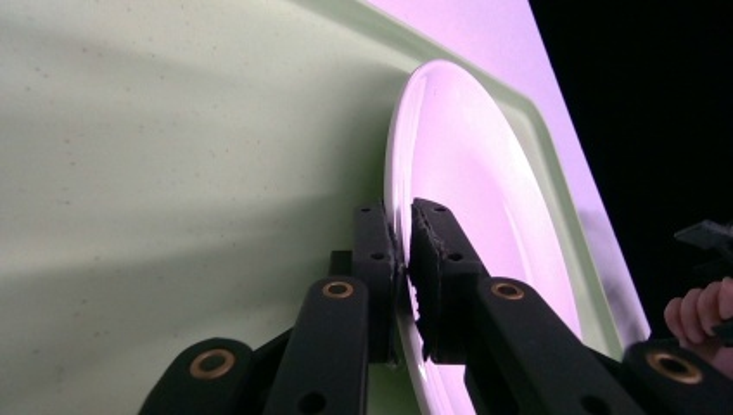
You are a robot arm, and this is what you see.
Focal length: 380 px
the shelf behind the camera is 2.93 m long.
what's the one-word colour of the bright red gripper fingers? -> black
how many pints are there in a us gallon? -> there are 8 pints in a us gallon.
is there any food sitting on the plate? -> no, the plate looks empty.
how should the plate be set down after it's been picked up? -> lower it gently, then release
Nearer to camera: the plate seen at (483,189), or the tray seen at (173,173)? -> The tray
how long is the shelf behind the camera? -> 2.93 m
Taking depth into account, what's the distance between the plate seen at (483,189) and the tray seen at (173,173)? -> 6.9 inches
